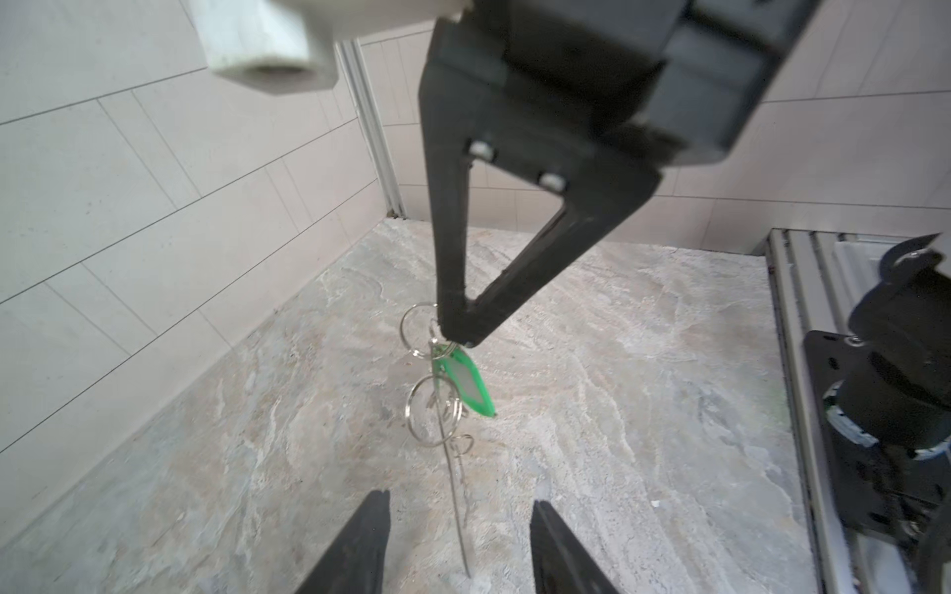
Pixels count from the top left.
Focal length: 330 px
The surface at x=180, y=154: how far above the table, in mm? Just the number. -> 250
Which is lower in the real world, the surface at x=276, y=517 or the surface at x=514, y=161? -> surface at x=276, y=517
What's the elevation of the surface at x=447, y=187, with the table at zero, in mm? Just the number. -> 294
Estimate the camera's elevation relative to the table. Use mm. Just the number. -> 331
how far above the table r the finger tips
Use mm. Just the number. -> 232
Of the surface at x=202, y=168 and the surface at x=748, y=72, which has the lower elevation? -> surface at x=202, y=168
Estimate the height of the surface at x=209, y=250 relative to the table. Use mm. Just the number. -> 129
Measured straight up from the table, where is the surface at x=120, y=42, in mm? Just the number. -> 367
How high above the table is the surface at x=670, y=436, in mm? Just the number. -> 0
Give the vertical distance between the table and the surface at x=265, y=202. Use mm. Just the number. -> 146
